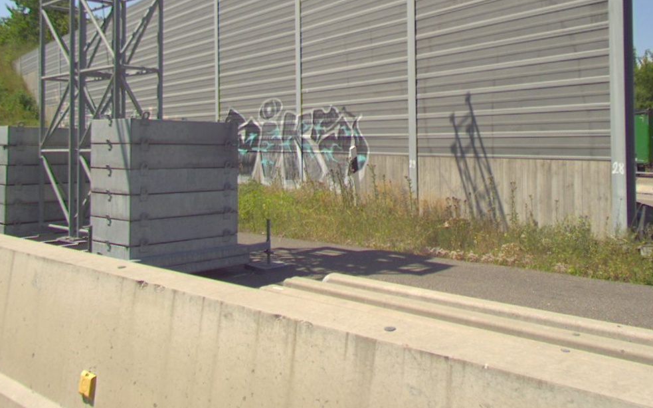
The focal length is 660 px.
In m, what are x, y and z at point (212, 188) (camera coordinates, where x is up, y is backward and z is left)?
(0.16, -6.90, 1.17)

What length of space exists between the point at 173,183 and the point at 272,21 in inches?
383

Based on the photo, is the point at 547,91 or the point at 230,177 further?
the point at 547,91

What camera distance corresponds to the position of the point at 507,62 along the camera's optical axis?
30.9ft

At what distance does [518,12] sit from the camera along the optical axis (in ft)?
30.1

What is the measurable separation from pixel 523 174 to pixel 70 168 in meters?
6.00

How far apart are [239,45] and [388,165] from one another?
21.8 feet

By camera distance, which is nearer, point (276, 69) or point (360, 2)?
point (360, 2)

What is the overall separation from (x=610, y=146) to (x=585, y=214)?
36.5 inches

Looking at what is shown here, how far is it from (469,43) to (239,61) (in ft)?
26.6

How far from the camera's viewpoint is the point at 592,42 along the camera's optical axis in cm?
823

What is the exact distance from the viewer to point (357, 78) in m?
12.7

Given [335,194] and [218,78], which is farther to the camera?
[218,78]

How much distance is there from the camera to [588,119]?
841cm

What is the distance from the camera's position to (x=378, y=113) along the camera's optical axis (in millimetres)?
12165

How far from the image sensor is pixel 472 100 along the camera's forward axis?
10.0 meters

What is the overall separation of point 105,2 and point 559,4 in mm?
5864

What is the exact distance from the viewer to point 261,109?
16.0m

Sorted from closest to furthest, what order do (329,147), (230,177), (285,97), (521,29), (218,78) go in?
(230,177)
(521,29)
(329,147)
(285,97)
(218,78)

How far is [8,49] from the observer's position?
4335 centimetres

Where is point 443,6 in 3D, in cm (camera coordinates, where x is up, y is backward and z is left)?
(313, -1052, -191)

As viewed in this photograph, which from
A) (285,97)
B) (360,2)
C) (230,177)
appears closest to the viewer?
(230,177)

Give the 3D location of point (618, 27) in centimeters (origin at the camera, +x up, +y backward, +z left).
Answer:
(208, -784, -356)
